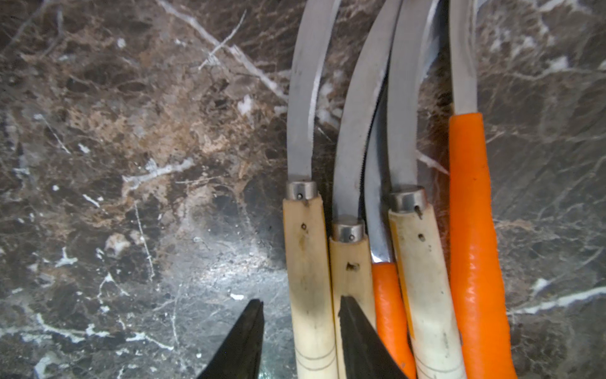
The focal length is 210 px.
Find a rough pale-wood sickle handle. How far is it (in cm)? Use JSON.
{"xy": [304, 212], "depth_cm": 9.9}
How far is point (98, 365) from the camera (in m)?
0.142
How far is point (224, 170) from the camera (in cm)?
11.7
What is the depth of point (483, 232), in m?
0.101
